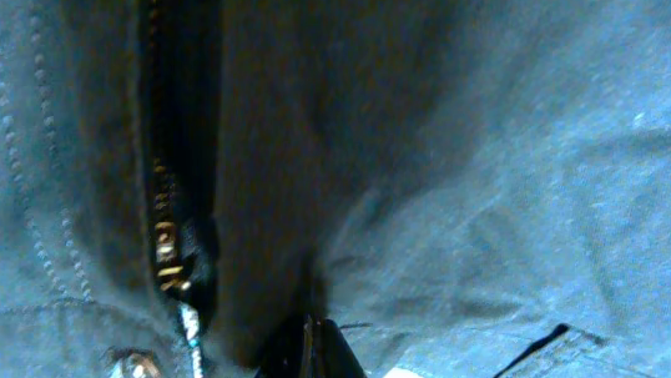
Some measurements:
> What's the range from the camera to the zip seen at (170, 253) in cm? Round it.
9 cm
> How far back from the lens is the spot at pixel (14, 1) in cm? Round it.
7 cm
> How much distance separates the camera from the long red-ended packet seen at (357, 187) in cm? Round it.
Not in the image
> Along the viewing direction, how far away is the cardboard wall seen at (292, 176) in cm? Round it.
Not in view
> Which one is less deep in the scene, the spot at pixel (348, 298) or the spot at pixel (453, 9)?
The spot at pixel (453, 9)
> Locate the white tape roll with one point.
White tape roll not found
